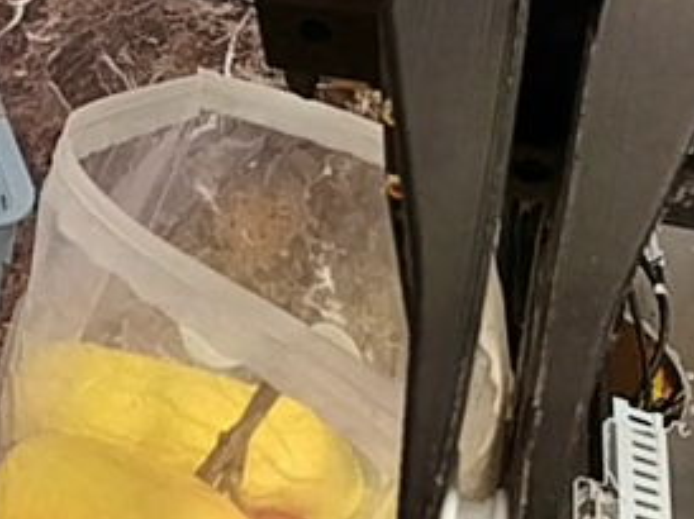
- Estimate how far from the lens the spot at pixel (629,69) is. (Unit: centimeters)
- 10.5 centimeters
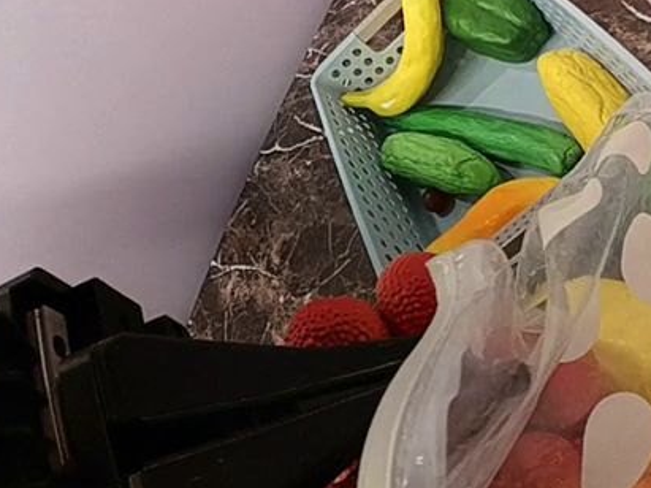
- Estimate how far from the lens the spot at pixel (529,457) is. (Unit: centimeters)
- 10.4 centimeters
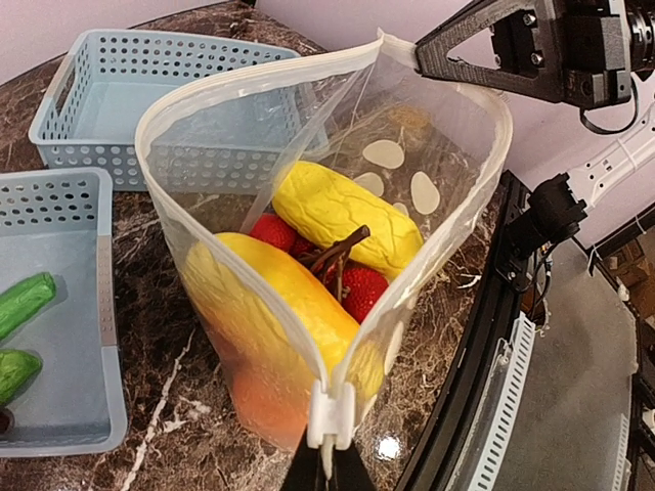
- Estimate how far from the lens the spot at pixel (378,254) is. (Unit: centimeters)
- 21.0 centimeters
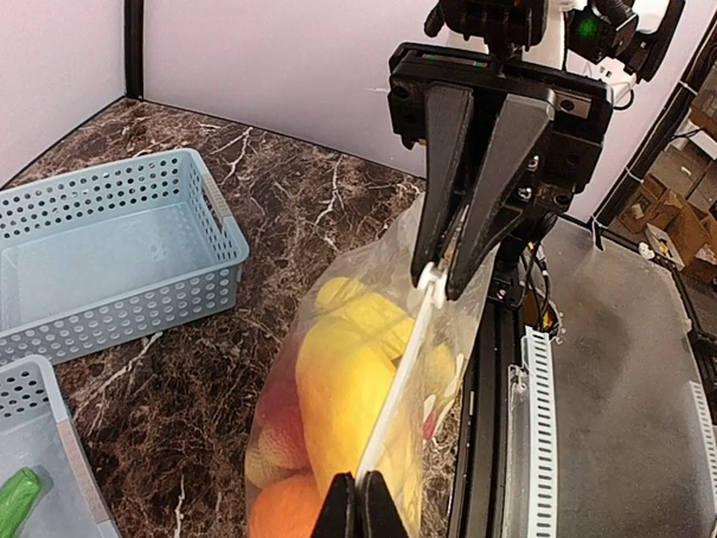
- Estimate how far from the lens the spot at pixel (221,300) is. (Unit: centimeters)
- 39.9 centimeters
